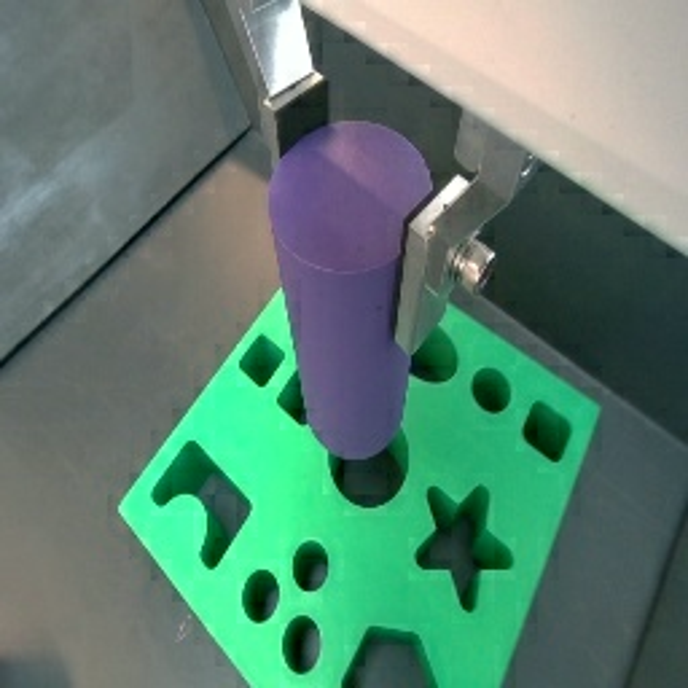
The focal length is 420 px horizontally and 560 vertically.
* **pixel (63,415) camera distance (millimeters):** 363
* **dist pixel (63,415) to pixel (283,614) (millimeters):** 252
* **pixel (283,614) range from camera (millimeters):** 241
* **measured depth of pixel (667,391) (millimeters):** 300
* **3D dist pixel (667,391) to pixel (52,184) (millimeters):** 547
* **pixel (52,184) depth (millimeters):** 406
